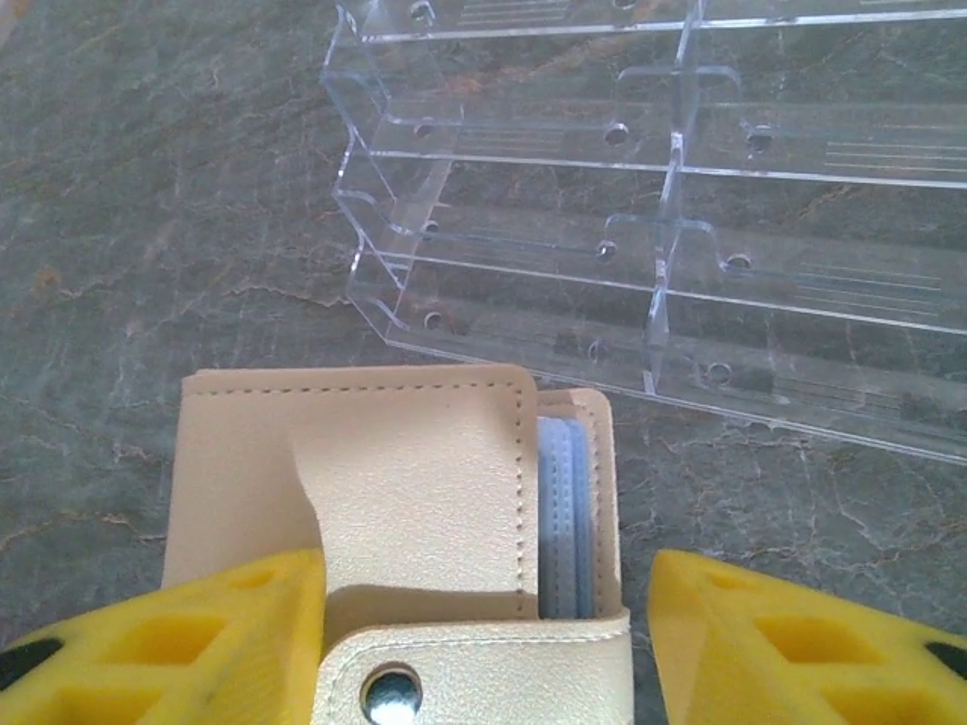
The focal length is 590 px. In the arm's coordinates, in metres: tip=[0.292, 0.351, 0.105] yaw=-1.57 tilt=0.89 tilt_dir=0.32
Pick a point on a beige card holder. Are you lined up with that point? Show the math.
Beige card holder: pixel (386, 476)
Going straight down, the gripper lands at: (492, 579)
Error right in the image ≈ -0.013 m
Error up in the image ≈ 0.016 m
Image right, in the arm's axes = (cos(yaw), sin(yaw)) = (cos(-1.57), sin(-1.57)) = (0.001, -1.000)
Image up, in the arm's axes = (-sin(yaw), cos(yaw)) = (1.000, 0.001)
Move = error right × image right + error up × image up = -0.013 × (0.001, -1.000) + 0.016 × (1.000, 0.001) = (0.016, 0.013) m
Goal = tip + move = (0.292, 0.351) + (0.016, 0.013) = (0.308, 0.364) m
Length of the move = √(0.016² + 0.013²) = 0.021 m
Lined up (within 0.02 m)? 0.021 ≥ 0.02, so no
